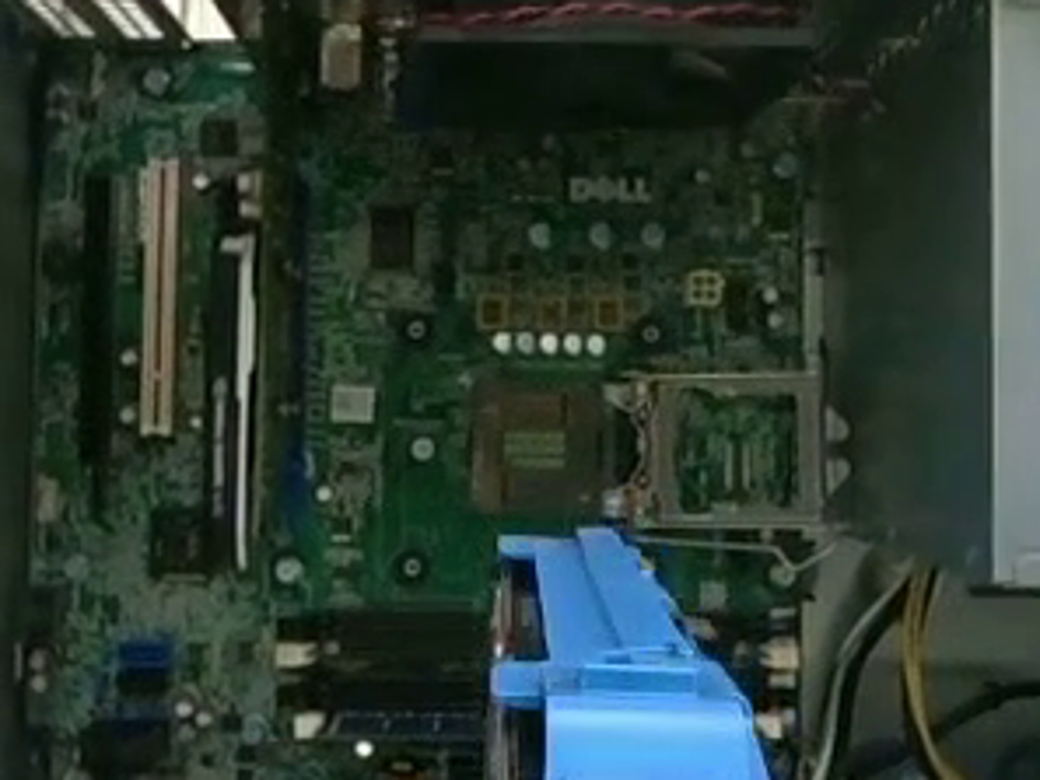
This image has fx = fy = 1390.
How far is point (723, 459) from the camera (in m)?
0.445
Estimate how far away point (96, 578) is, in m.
0.436
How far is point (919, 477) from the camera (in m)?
0.355
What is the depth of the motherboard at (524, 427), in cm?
43.4
